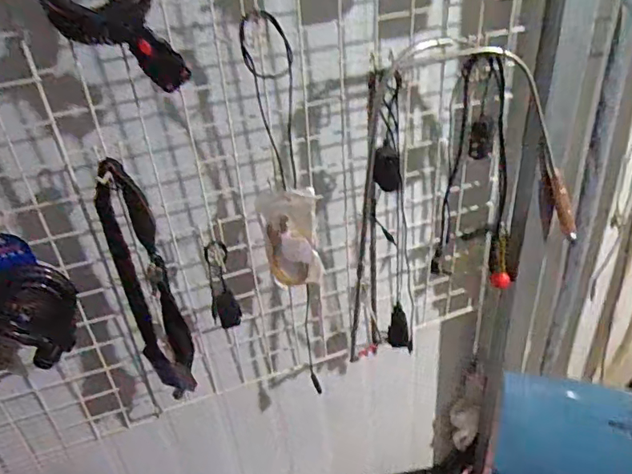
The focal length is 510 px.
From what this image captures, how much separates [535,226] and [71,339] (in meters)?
0.71

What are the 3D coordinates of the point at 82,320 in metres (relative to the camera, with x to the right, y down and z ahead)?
(-0.302, 0.108, 0.640)

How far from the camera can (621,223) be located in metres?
0.92

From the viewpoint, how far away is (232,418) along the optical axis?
0.89m

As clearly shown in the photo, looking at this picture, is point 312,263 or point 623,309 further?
point 623,309

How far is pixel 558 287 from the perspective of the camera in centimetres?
92.8

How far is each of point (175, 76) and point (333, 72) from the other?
22.2 centimetres

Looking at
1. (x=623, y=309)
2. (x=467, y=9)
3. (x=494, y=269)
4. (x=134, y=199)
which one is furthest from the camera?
(x=623, y=309)

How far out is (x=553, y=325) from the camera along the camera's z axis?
3.211 feet

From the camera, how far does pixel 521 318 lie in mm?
946

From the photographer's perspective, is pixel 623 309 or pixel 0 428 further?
pixel 623 309

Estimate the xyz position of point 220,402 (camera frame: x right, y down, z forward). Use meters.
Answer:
(-0.159, 0.276, 0.839)

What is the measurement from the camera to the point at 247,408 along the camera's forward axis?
0.90 m

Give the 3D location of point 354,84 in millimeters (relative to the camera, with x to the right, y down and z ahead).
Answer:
(50, -201, 672)

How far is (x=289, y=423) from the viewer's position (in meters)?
0.98

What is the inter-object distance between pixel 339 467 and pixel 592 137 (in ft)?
2.64

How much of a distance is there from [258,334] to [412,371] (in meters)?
0.38

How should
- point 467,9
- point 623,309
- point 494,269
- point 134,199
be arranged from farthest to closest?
point 623,309
point 494,269
point 467,9
point 134,199

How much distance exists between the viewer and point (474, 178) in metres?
0.79

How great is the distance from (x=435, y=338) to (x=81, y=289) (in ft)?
2.20

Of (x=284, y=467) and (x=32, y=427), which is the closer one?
(x=32, y=427)

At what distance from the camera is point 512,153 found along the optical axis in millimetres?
760

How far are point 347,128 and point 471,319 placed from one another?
1.720 feet
